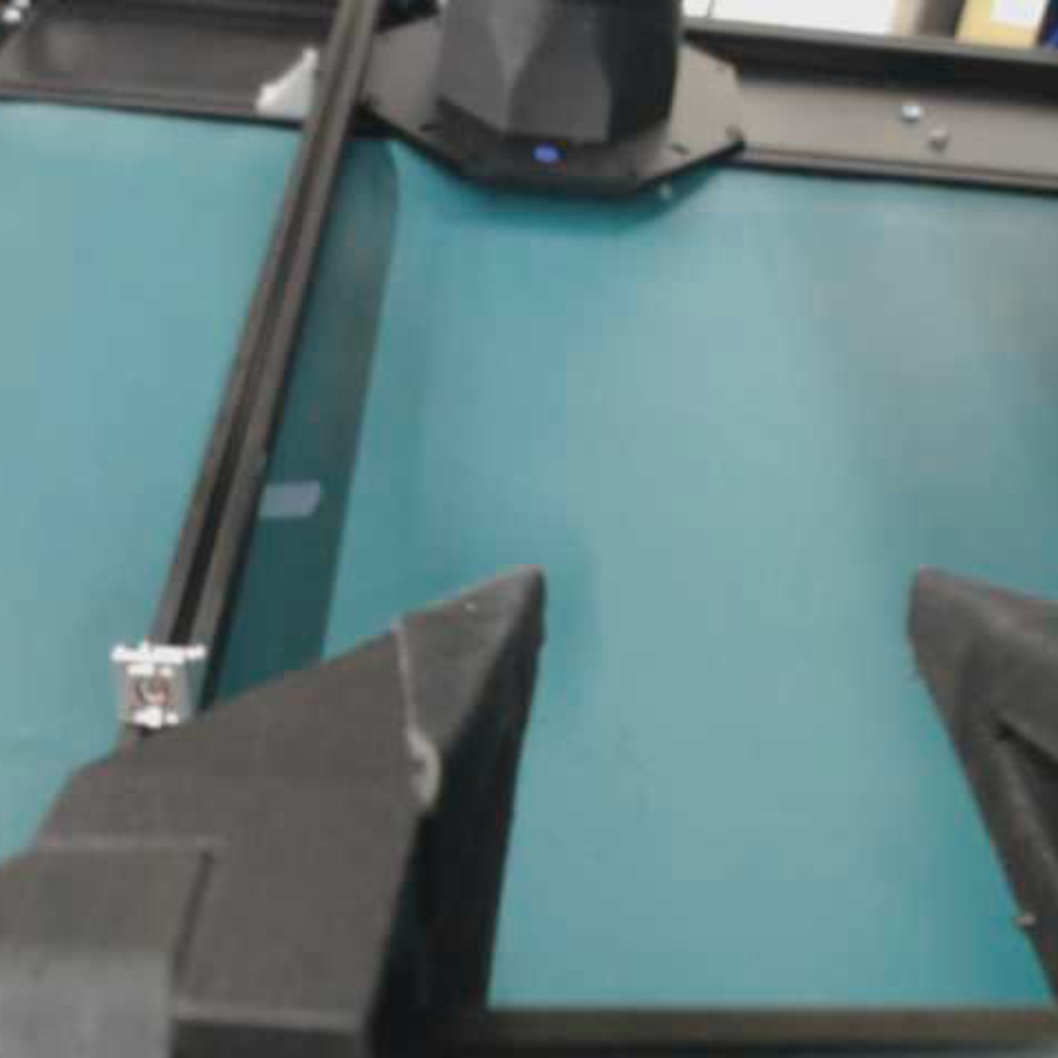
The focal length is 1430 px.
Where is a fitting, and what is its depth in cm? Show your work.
Pixel: (153, 677)
Opposite edges: (117, 686), (199, 686)
Size in the image = 199 - 117 = 82 px
Physical size: about 2.2 cm
Depth = focal length * physical size / size in the image = 1430 * 2.2 / 82 = 38.4 cm
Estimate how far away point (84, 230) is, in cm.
65.6
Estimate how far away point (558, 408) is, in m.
0.593
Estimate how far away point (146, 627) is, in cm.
47.9
